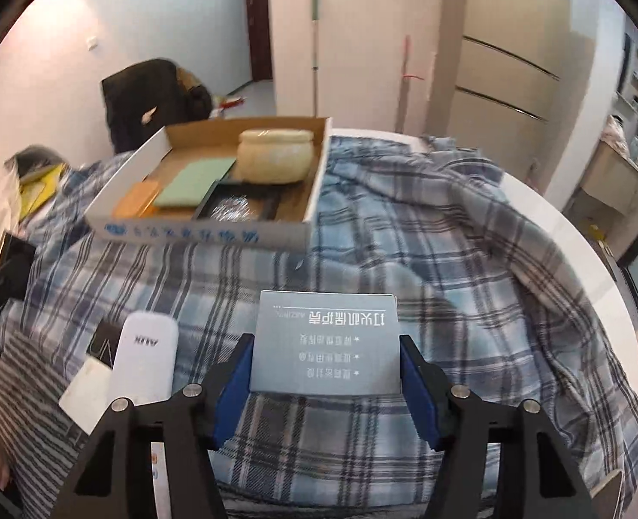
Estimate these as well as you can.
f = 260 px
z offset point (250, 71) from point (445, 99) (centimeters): 239.4
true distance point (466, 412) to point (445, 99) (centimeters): 134.3
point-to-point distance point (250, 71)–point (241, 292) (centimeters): 454.6
